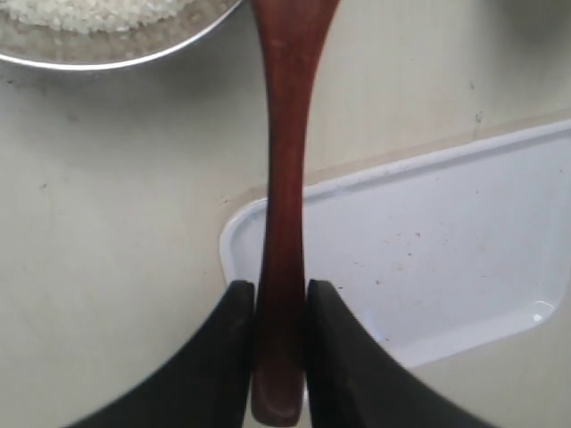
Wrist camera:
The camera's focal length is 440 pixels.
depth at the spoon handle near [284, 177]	3.8 in
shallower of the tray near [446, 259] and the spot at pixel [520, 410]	the tray near [446, 259]
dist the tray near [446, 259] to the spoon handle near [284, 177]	10.0 in
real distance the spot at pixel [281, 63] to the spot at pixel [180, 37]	2.8 in
